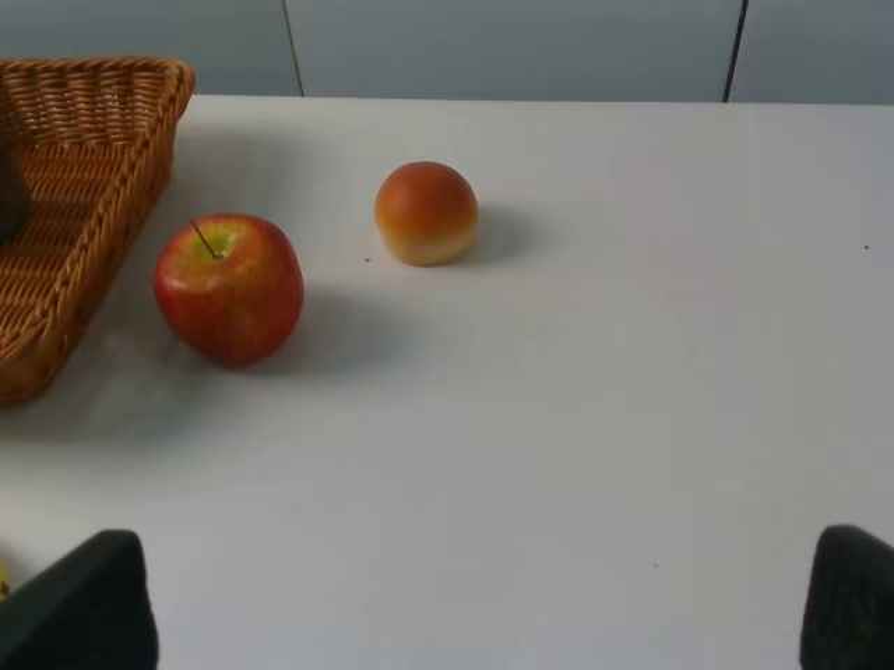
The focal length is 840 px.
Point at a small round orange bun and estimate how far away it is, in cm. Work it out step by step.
Pixel: (428, 212)
Endpoints: (375, 214), (478, 214)
Apparent span = 478 - 375 = 103 px
Real span ≈ 6.6 cm
Distance = focal length × real span / apparent span = 840 × 6.6 / 103 = 53.8 cm
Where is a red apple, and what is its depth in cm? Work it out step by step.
Pixel: (231, 288)
Endpoints: (178, 233), (285, 339)
Apparent span = √((285 - 178)² + (339 - 233)²) = 151 px
Real span ≈ 8.3 cm
Distance = focal length × real span / apparent span = 840 × 8.3 / 151 = 46.2 cm
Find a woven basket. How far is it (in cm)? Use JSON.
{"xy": [85, 196], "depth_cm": 58.7}
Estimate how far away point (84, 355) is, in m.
0.505
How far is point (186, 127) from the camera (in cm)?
66.4
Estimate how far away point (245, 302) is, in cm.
44.8
